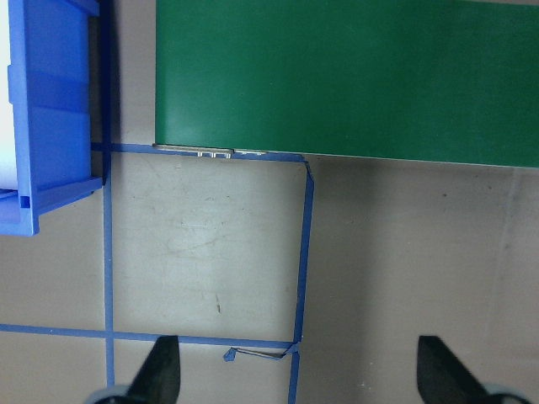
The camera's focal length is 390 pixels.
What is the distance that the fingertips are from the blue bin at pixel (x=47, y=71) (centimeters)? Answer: 33.8 cm.
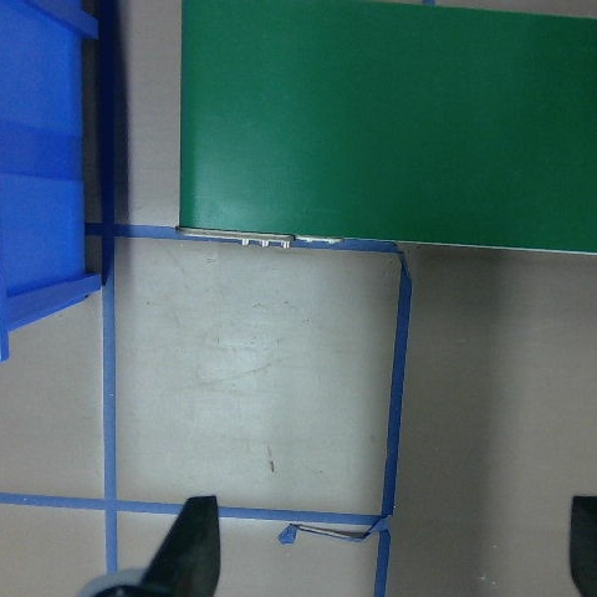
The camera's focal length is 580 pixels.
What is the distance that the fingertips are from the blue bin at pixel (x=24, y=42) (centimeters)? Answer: 36.0 cm.
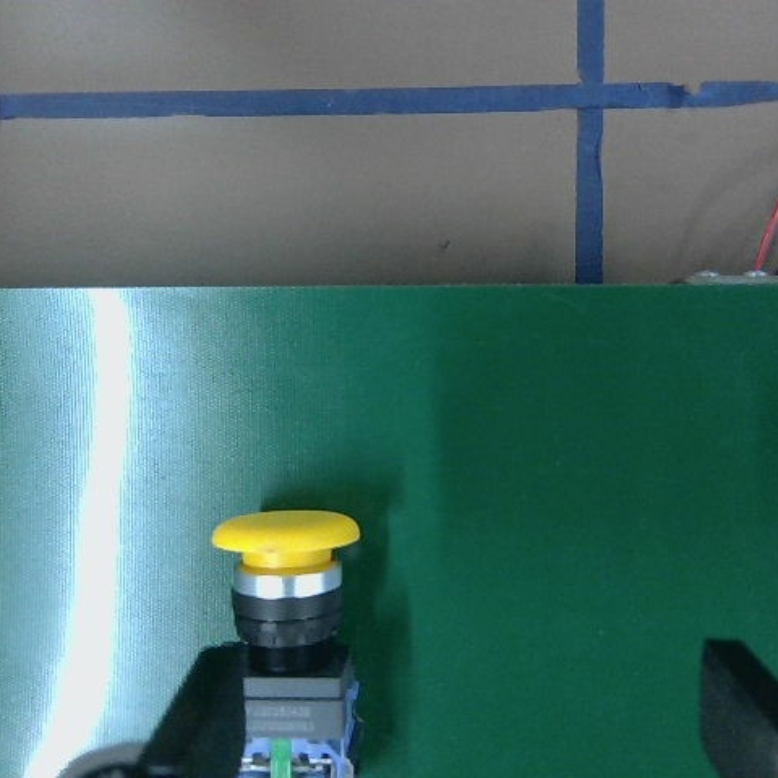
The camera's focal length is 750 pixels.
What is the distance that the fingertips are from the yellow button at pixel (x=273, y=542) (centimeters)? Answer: 6.6 cm.
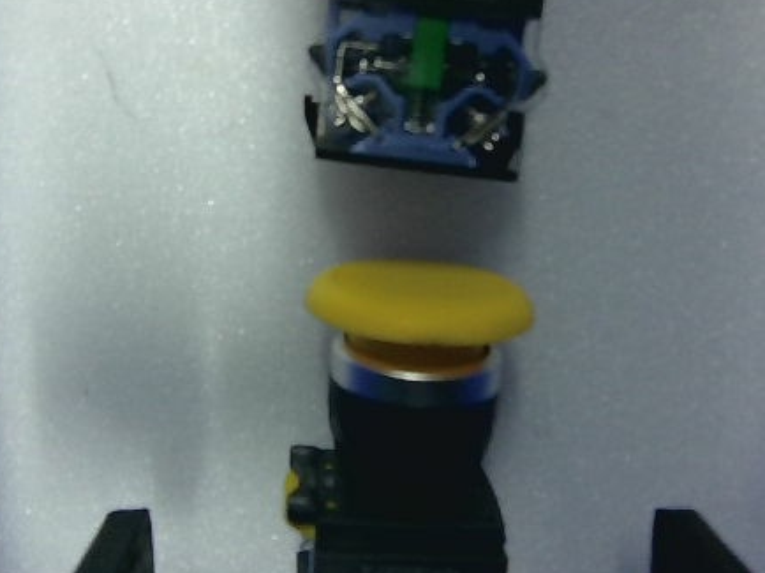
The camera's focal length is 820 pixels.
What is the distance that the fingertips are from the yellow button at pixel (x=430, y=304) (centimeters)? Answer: 5.0 cm.
